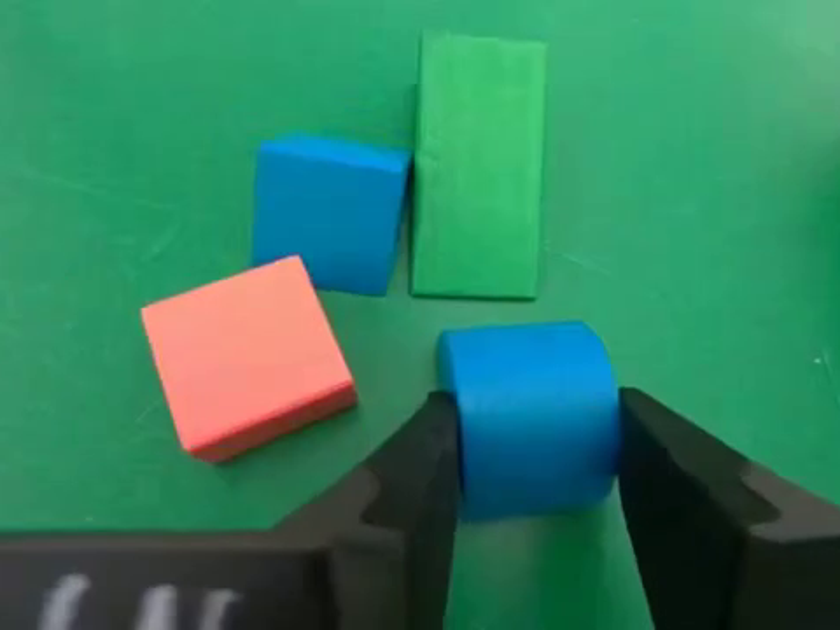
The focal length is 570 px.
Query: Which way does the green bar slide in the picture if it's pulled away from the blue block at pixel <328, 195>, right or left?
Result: Right.
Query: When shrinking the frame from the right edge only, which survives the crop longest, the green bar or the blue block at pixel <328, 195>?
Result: The blue block.
